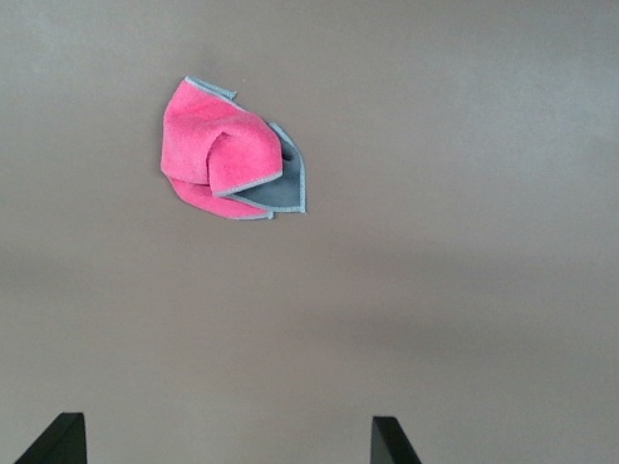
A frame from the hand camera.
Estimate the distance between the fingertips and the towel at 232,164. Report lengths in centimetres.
Distance is 39.3 cm.
